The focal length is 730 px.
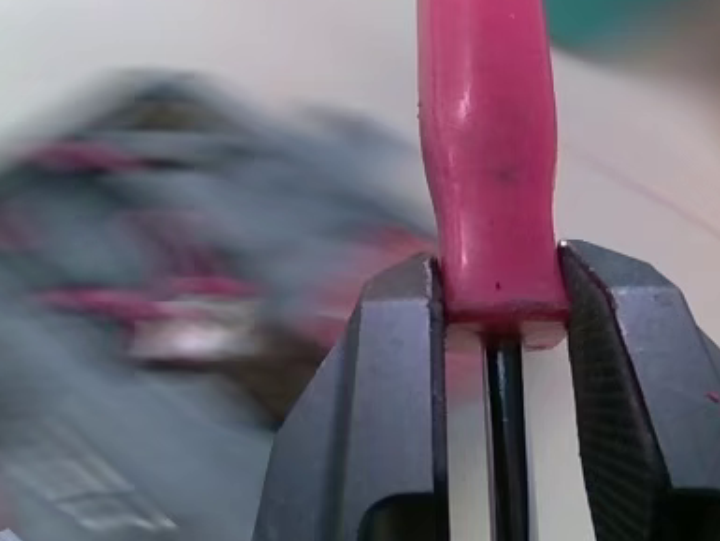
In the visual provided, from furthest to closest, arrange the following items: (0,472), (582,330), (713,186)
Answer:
(713,186) → (0,472) → (582,330)

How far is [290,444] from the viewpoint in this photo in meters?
0.07

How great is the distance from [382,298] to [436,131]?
0.04 meters

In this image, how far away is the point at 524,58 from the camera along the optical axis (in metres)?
0.11

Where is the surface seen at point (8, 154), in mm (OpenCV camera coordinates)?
(-132, -44, 289)

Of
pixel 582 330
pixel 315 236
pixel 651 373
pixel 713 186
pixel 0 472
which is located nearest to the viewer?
pixel 651 373

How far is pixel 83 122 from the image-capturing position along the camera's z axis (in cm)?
29.6

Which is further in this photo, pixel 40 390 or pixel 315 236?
pixel 315 236

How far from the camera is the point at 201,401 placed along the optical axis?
0.23 metres

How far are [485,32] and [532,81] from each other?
0.035 ft

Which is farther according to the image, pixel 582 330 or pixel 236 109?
pixel 236 109

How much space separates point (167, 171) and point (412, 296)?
228 millimetres

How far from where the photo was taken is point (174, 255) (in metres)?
0.26

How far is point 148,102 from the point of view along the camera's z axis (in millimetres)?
310

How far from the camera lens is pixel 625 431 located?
2.60 inches

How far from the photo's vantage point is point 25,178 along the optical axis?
28.0 centimetres

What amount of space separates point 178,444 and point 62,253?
0.09m

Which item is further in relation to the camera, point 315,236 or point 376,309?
point 315,236

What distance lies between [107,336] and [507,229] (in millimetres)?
174

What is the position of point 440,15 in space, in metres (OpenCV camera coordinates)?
(0.013, -0.040, 0.112)

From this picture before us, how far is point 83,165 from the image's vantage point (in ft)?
0.93

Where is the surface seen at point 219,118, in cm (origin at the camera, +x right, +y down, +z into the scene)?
(-5.7, -6.2, 30.4)
